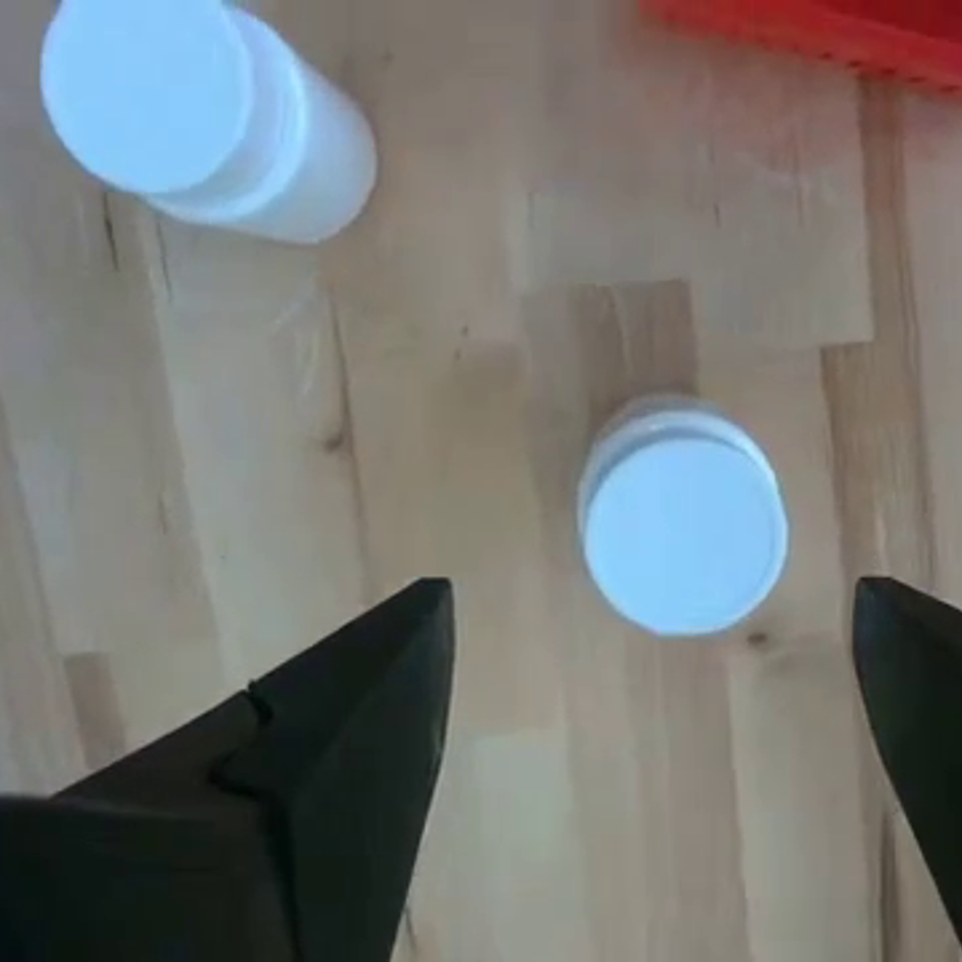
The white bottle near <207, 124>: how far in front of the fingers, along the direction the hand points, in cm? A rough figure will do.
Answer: About 6 centimeters.
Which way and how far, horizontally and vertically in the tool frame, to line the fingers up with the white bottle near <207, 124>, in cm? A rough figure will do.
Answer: It's 7 centimeters left and 6 centimeters up.
